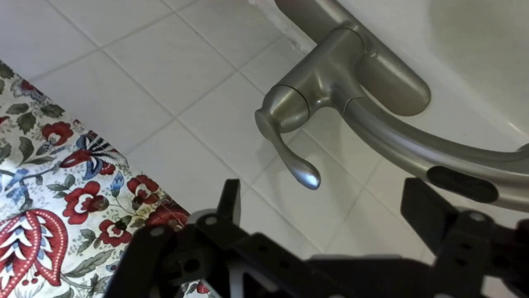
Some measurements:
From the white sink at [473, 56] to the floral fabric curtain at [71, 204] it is forty centimetres.
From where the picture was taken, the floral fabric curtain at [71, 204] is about twenty centimetres away.
